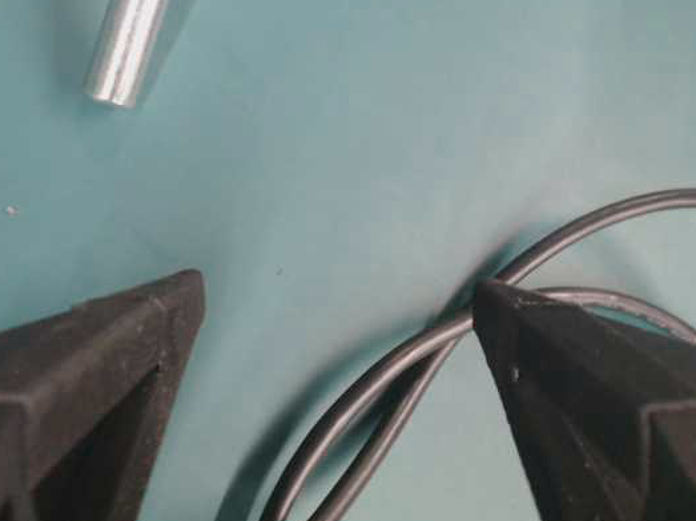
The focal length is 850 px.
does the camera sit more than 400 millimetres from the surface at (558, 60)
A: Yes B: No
B
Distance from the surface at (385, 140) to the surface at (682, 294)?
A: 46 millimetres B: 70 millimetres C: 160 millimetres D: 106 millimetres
D
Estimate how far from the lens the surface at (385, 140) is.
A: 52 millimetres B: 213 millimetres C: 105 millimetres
B
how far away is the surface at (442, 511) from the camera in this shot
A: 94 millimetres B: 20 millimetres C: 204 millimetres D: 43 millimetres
C
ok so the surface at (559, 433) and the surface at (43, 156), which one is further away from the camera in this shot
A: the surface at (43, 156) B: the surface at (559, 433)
A
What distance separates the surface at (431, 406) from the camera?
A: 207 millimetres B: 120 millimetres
A
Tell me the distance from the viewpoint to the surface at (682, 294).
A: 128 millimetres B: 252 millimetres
B
